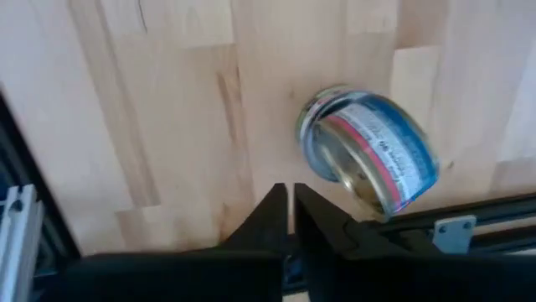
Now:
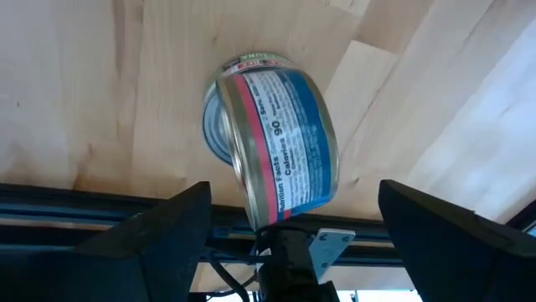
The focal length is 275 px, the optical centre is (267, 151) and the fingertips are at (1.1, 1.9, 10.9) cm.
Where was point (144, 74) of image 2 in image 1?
[250, 135]
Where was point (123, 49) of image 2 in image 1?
[233, 123]
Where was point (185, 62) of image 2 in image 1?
[276, 117]
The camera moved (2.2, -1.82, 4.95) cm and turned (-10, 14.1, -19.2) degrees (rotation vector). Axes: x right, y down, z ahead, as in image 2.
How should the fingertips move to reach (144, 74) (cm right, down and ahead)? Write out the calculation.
In image 1: (250, 135)
Lens distortion: small
Without the rotation = (250, 135) rotated by (10, -14.1, 19.2) degrees = (194, 68)
Disparity in x = 194 − 144 = 50 px
Pixels from centre = 194 − 267 = -73 px
Depth = (focal length × move right − pixels from centre × move ahead) / disparity = (275 × 2.2 − (-73) × 4.95) / 50 = (605 − (-361.35)) / 50 = 966.35 / 50 = 19.3 cm
Right of the camera = (x − centre x) × depth / focal length = (144 − 267) × 19.3 / 275 = -8.6 cm
Down from the camera = (y − centre y) × depth / focal length = (74 − 151) × 19.3 / 275 = -5.4 cm
From the fingertips = (right, down, depth) − fingertips = (-8.6, -5.4, 19.3) − (1.1, 1.9, 10.9) = (-9.7, -7.3, 8.4) cm
Is that point where the fingertips would close? no
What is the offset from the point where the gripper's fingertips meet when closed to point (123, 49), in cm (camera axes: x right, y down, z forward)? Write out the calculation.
In image 1: (233, 123)
Lens distortion: small
Without the rotation = (233, 123) rotated by (10, -14.1, 19.2) degrees = (180, 48)
Disparity in x = 180 − 123 = 57 px
Pixels from centre = 180 − 267 = -87 px
Depth = (focal length × move right − pixels from centre × move ahead) / disparity = (275 × 2.2 − (-87) × 4.95) / 57 = (605 − (-430.65)) / 57 = 1035.65 / 57 = 18.2 cm
Right of the camera ≈ -9.6 cm
Down from the camera ≈ -6.9 cm
From the fingertips = (right, down, depth) − fingertips = (-9.6, -6.9, 18.2) − (1.1, 1.9, 10.9) = (-10.7, -8.8, 7.3) cm
Is that point where the fingertips would close? no
